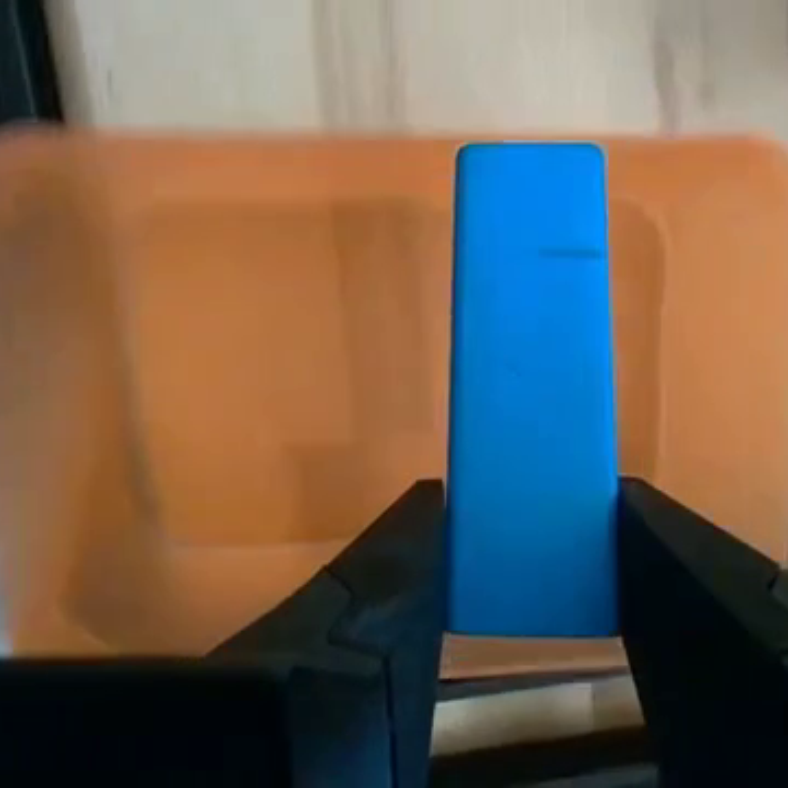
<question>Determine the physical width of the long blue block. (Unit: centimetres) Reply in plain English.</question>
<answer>Somewhere near 2.3 cm.</answer>
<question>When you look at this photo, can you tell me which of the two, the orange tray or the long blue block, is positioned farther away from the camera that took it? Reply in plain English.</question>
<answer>The orange tray is further.</answer>
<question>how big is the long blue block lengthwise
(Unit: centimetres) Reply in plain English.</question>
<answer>Maybe 7.4 cm.</answer>
